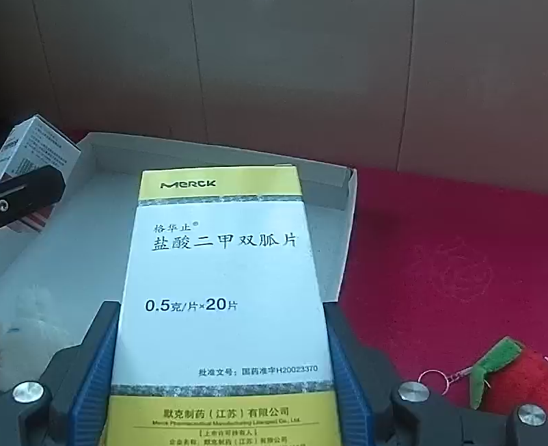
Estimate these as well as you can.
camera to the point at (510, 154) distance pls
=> 35.7 cm
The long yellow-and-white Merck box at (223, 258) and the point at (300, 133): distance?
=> 30.2 cm
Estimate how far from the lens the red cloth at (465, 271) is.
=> 29.8 cm
